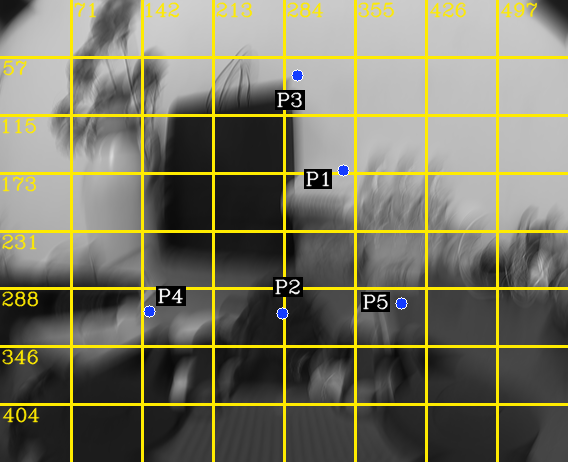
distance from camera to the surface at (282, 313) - 5.2 inches
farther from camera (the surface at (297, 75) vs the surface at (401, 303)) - The surface at (297, 75)
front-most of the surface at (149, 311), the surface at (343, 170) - The surface at (149, 311)
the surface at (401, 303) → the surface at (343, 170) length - 11.8 inches
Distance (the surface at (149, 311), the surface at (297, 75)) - 20.9 inches
